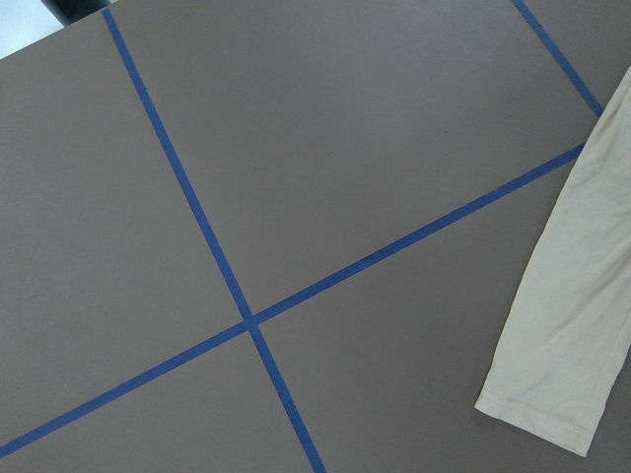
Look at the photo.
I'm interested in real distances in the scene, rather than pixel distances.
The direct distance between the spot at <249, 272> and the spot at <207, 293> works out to 4.5 cm.
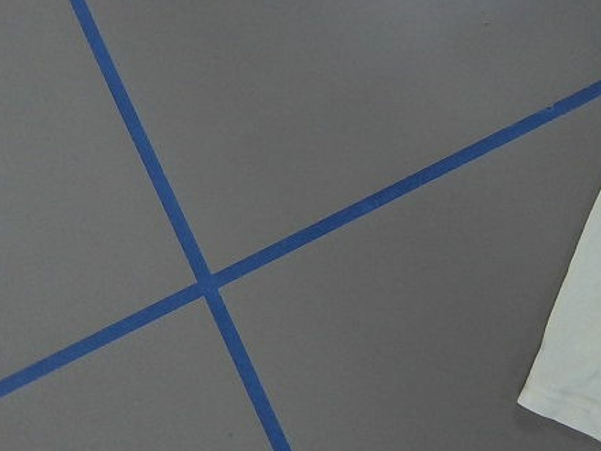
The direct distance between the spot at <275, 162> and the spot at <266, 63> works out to 7.4 cm.
